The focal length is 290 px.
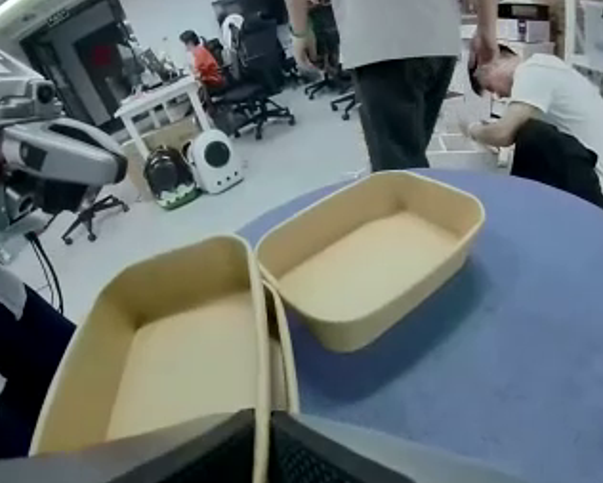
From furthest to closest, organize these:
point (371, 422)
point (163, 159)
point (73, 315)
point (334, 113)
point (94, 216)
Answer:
1. point (334, 113)
2. point (94, 216)
3. point (163, 159)
4. point (73, 315)
5. point (371, 422)

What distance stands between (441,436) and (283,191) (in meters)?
1.722

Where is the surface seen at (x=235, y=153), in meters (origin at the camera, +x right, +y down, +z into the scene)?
(-0.428, -0.592, 1.875)

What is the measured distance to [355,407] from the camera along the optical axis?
16.5 centimetres

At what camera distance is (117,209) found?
227.6 cm

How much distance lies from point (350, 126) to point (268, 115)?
3.121 ft

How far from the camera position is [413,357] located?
0.602 feet

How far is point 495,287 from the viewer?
0.687 ft

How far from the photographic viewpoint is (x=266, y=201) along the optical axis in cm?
176.1

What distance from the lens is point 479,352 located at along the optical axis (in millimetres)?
173

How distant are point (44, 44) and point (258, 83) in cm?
410.5

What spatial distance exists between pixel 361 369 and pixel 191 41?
375.0cm

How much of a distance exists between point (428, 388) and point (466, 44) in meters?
2.317

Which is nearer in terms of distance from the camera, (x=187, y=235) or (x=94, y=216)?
(x=187, y=235)

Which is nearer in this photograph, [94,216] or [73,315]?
[73,315]

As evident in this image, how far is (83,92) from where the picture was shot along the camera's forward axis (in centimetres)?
394.6

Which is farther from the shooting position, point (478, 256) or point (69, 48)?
point (69, 48)

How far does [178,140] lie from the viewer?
6.214 ft

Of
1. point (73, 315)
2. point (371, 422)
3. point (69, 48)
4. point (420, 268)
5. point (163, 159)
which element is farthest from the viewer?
point (69, 48)

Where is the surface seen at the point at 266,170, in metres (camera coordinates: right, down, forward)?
(-0.250, -0.517, 2.084)

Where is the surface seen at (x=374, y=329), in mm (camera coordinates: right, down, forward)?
(52, 59, 192)

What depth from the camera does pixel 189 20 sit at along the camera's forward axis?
3.929 m

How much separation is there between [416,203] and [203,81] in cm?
346.0
